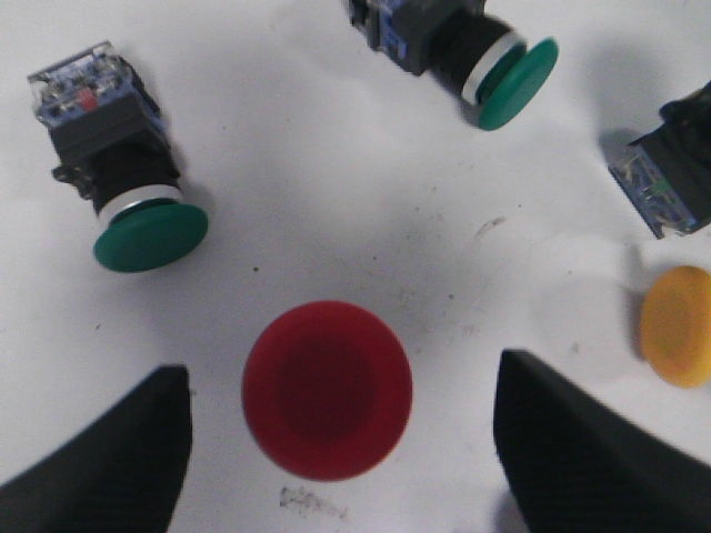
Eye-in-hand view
**How much is the distance from the red cap seen at (328, 389) to the surface at (80, 222)?
1. 24.8 centimeters 2. 13.2 centimeters**
2. 13.2 centimeters

**Tell me the distance between the camera and the red cap seen at (328, 389).
1. 20.8 centimeters 2. 34.5 centimeters 3. 12.6 centimeters**
3. 12.6 centimeters

**Need depth of the surface at (80, 222) from the camera.
1. 11.2 centimeters 2. 20.6 centimeters**
2. 20.6 centimeters

**How far into the scene is the surface at (401, 147), counting from the camera?
1. 22.5 centimeters 2. 40.0 centimeters 3. 12.6 centimeters 4. 71.3 centimeters**
1. 22.5 centimeters

**camera to the surface at (188, 272) distance pls
1. 20.1 centimeters 2. 14.0 centimeters 3. 28.7 centimeters**
1. 20.1 centimeters

**Depth reading at the surface at (616, 362)?
1. 30.4 centimeters 2. 20.2 centimeters**
2. 20.2 centimeters

